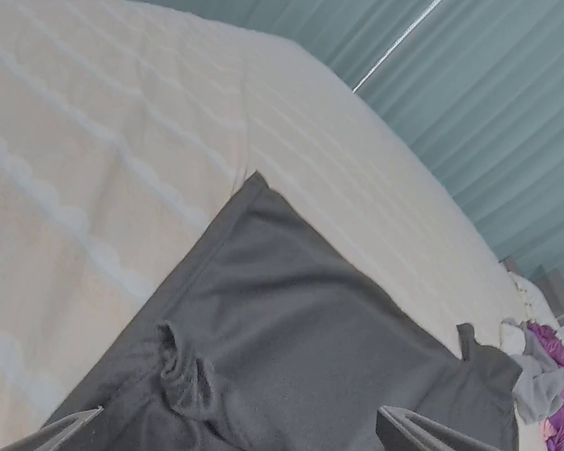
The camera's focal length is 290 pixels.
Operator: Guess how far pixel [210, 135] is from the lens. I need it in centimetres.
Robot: 29.6 cm
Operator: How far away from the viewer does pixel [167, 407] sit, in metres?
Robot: 0.119 m
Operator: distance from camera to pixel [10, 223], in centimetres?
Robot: 12.3 cm
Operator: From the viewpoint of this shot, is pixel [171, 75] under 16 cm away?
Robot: no
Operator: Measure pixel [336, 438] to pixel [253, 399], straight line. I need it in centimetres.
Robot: 7.1 cm
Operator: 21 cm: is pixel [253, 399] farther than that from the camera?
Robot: no
